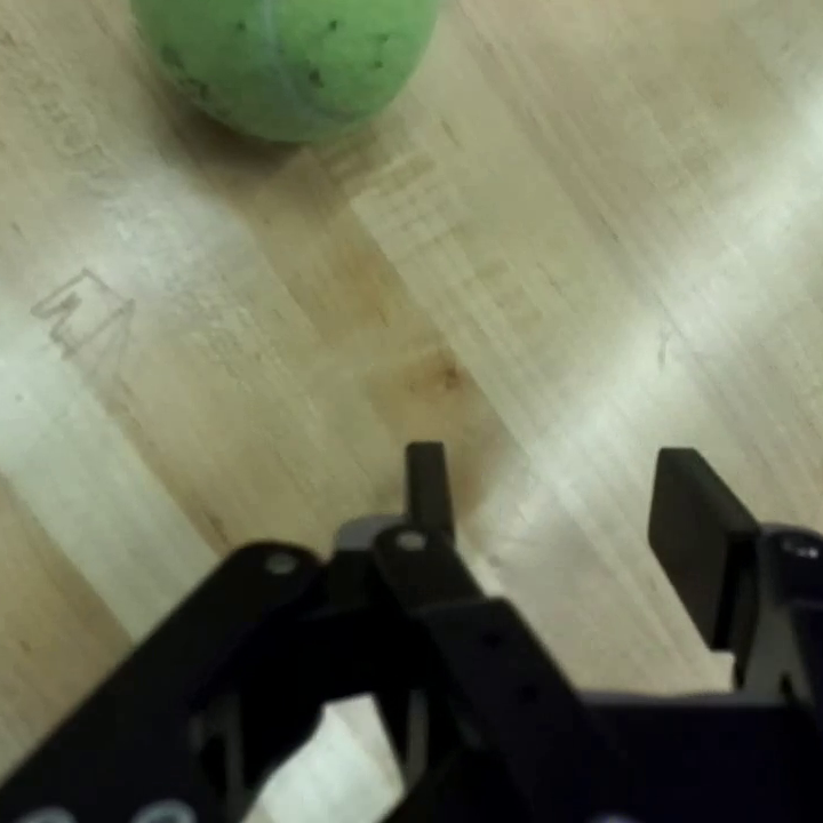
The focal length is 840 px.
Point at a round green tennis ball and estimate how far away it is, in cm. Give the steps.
Position in the image: (294, 66)
Endpoints: (165, 70), (412, 70)
Size in pixels = 412 - 165 = 247 px
Actual size ≈ 5.1 cm
Depth = focal length · actual size / size in pixels = 840 · 5.1 / 247 = 17.3 cm
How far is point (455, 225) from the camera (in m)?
0.222
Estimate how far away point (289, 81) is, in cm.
16.3
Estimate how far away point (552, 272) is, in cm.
22.8
